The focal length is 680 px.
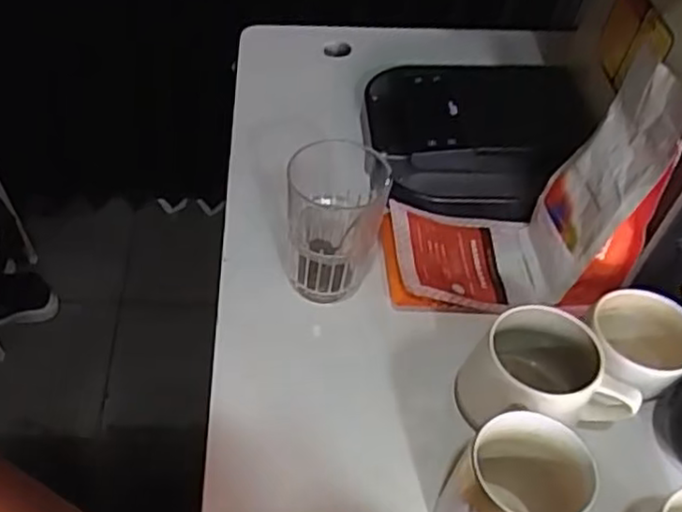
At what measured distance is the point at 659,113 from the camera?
1.773 feet

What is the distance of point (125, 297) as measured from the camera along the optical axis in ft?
5.745

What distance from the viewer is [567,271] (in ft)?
2.004

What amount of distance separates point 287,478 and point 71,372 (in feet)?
4.180

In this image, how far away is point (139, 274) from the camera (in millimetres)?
1792

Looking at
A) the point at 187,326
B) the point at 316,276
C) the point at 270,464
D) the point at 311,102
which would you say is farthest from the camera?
the point at 187,326

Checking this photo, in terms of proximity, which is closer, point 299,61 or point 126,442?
point 299,61

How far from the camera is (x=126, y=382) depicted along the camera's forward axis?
5.239 feet

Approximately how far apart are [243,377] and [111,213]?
1.489m

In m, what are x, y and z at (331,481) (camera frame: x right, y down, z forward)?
(-0.008, 0.167, 0.492)

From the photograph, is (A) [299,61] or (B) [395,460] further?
(A) [299,61]

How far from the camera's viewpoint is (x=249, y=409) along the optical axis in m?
0.536

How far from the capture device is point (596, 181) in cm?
59.3

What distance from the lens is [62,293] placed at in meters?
1.741

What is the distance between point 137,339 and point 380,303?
47.30 inches

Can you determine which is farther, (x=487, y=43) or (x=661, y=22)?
(x=487, y=43)

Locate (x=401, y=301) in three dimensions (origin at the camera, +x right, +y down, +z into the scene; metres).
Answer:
(0.049, 0.040, 0.590)

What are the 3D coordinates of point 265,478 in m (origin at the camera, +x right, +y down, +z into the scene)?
(-0.056, 0.167, 0.492)

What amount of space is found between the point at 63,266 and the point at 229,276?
4.455ft

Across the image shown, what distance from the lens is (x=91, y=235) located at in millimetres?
1875

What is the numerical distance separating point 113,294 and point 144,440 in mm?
447

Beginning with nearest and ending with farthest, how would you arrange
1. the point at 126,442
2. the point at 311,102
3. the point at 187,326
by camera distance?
the point at 311,102
the point at 126,442
the point at 187,326

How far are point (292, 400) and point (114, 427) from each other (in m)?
1.137
